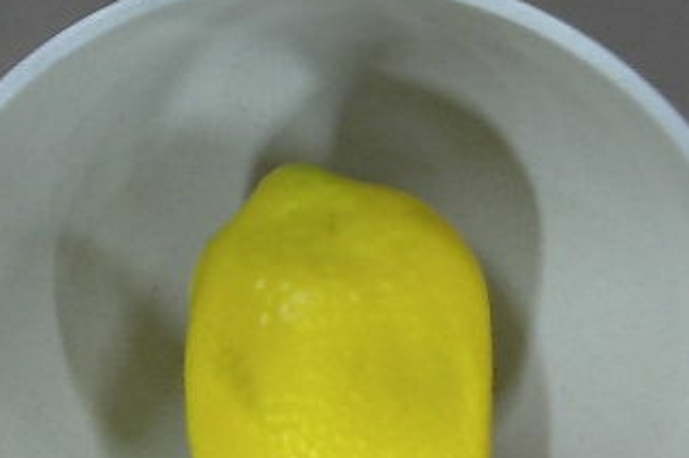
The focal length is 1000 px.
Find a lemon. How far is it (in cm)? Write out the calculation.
Pixel: (339, 356)
Endpoints: (187, 389), (491, 389)
Span in pixels = 491 − 187 = 304 px
True span ≈ 5.6 cm
Distance = focal length × true span ÷ span in pixels = 1000 × 5.6 ÷ 304 = 18.4 cm
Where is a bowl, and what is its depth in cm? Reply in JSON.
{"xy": [63, 217], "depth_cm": 20.1}
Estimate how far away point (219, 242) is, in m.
0.191
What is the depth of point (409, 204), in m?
0.191
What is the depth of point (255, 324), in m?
0.174
